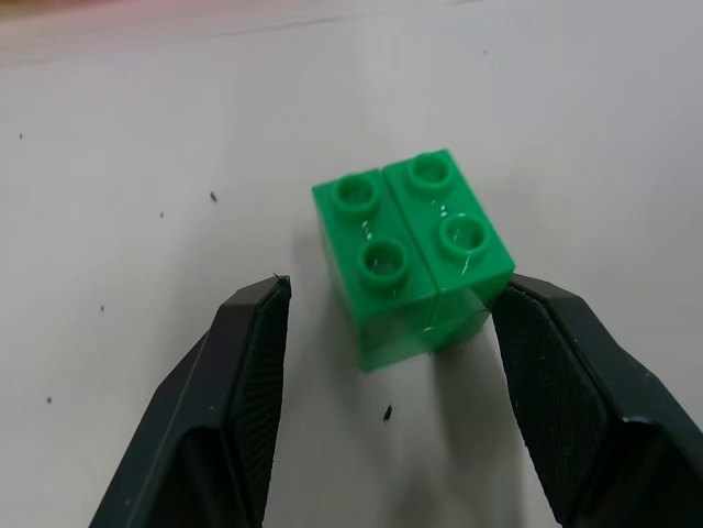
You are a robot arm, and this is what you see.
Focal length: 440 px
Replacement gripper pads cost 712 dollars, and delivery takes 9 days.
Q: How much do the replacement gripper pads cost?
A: The replacement gripper pads cost 712 dollars.
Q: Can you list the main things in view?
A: Green studded block, black gripper fingers, white surface
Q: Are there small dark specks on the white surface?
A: Yes, several small dark specks are scattered on it.
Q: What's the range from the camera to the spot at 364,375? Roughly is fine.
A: approx. 114 mm
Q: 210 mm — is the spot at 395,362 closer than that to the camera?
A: yep
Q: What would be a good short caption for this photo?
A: Toy block near a robot gripper
